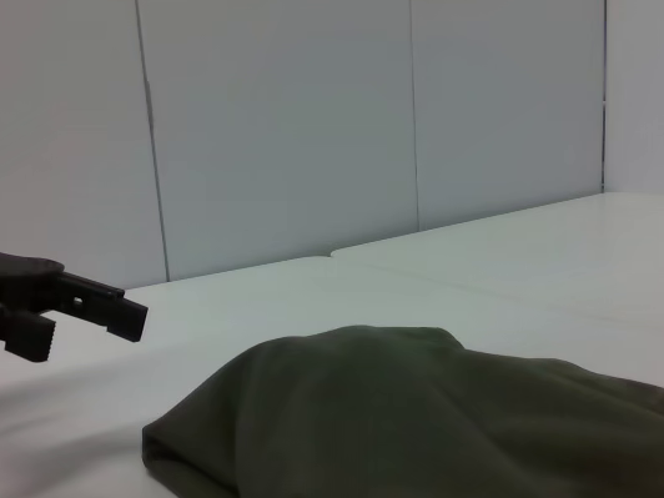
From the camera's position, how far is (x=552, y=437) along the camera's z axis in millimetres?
306

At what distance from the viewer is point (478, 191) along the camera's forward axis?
1.14m

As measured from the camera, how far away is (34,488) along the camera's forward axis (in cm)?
40.2

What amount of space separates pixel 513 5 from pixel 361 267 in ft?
1.67

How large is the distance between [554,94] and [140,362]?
843 mm

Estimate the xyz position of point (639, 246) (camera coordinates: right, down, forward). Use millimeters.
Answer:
(348, -3, 873)

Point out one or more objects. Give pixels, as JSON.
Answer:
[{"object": "shirt", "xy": [432, 441]}]

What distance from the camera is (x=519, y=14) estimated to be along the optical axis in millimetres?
1129

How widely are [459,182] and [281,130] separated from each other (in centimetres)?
31.5

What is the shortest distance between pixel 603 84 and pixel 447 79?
32.0 centimetres

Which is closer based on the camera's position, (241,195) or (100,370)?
(100,370)

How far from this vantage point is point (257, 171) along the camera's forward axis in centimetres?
92.6

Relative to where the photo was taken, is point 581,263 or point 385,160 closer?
point 581,263

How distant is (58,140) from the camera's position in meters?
0.79

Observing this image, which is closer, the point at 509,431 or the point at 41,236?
the point at 509,431

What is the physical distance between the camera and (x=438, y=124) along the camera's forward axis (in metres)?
1.08

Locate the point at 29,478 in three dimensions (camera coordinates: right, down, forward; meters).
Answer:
(-0.165, 0.125, 0.412)

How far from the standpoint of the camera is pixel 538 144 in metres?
1.19
